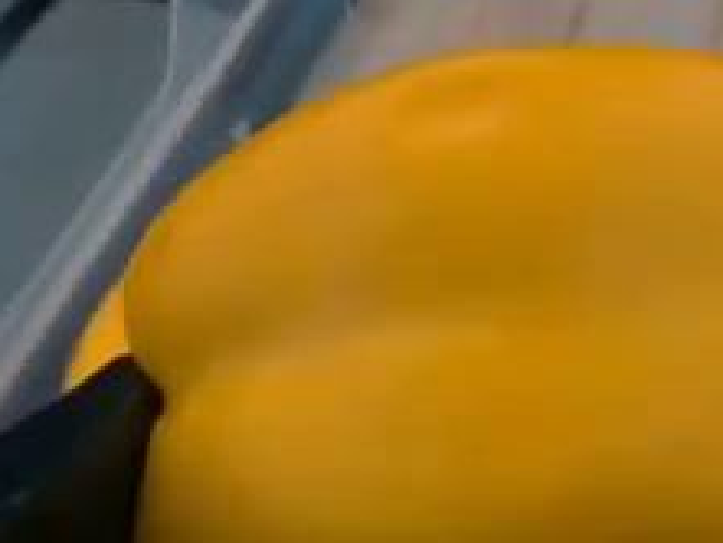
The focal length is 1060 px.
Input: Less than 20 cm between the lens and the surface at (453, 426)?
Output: yes
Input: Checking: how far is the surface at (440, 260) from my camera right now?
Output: Roughly 8.9 cm.
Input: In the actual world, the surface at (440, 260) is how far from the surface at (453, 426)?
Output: Approximately 1.4 cm.
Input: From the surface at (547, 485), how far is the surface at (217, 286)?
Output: ~3.5 cm
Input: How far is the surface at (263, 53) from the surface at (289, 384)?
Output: roughly 24.8 cm
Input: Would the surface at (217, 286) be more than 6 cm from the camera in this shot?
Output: yes
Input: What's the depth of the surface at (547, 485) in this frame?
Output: That's 8.0 cm.
